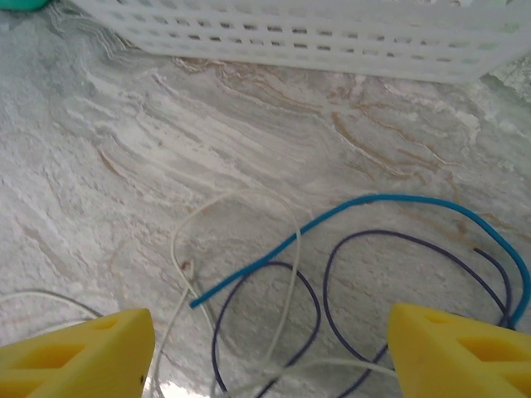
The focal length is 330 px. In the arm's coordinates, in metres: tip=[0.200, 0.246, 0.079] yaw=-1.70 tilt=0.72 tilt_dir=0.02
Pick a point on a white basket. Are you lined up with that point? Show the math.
White basket: at (332, 37)
Going straight down, the gripper lands at: (287, 309)
Offset right in the image ≈ 0.027 m
Offset up in the image ≈ 0.110 m
Image right, in the arm's axes = (cos(yaw), sin(yaw)) = (cos(-1.70), sin(-1.70)) = (-0.129, -0.992)
Image up, in the arm's axes = (-sin(yaw), cos(yaw)) = (0.992, -0.129)
Move = offset right · image right + offset up · image up = 0.027 · (-0.129, -0.992) + 0.110 · (0.992, -0.129) = (0.106, -0.041) m
Target = tip + move = (0.200, 0.246) + (0.106, -0.041) = (0.306, 0.205) m
Distance to move = √(0.106² + (-0.041)²) = 0.114 m
Lined up (within 0.02 m)? 0.114 ≥ 0.02, so no
